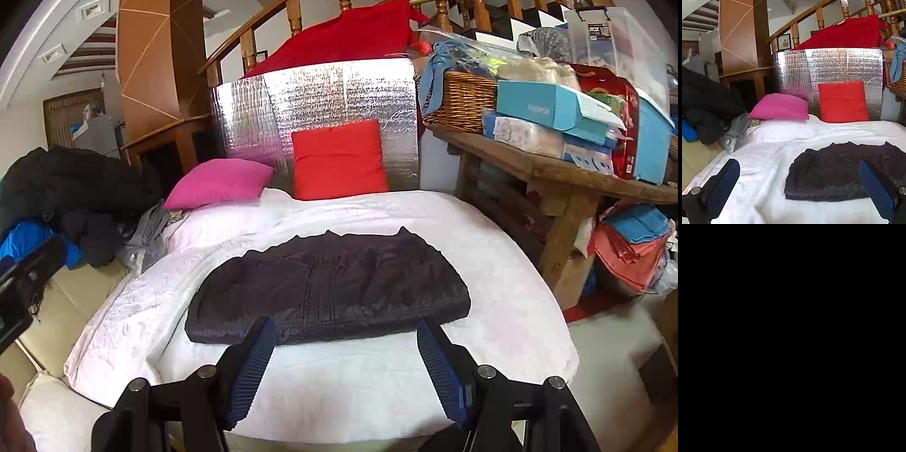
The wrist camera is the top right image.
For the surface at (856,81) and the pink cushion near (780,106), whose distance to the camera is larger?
the surface at (856,81)

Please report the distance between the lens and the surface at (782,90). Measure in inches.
approximately 52.2 inches

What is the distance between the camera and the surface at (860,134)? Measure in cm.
approximately 79.9 centimeters

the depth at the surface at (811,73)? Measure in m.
approximately 1.232 meters

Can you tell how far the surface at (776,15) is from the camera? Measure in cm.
approximately 352.4 centimeters

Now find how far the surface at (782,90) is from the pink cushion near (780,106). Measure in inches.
approximately 17.6 inches

